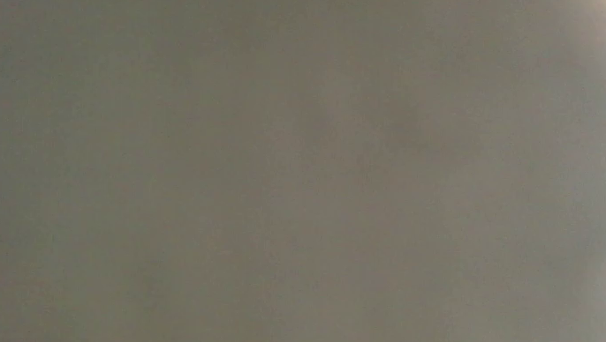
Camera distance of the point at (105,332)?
21 mm

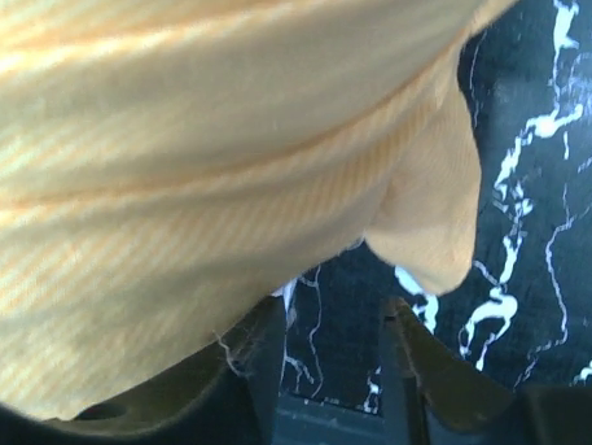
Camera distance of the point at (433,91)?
132 mm

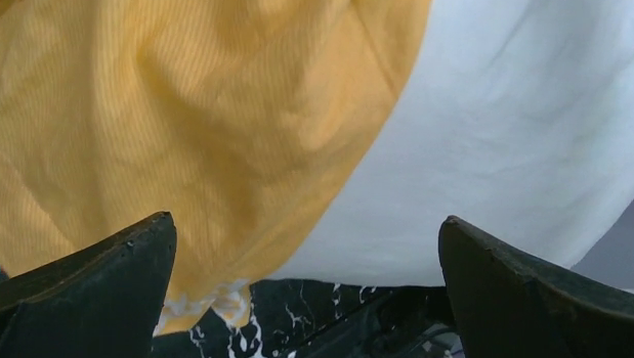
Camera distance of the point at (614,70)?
301 mm

